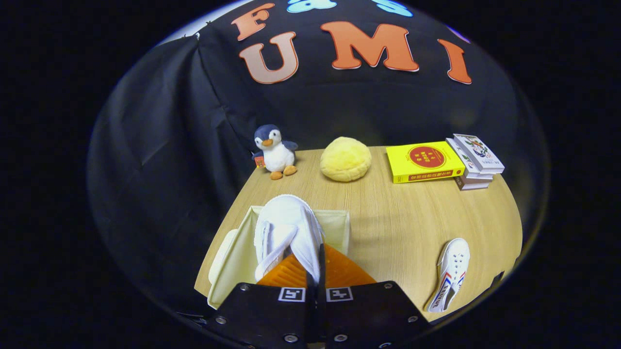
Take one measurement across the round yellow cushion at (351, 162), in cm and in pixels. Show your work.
True span ~ 15.8 cm
Edge pixels: (324, 149), (367, 171)
Apparent span = sqrt((367 - 324)**2 + (171 - 149)**2) = 48 px
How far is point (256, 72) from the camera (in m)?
0.573
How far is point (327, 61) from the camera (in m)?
0.477
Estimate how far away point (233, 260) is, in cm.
22.2
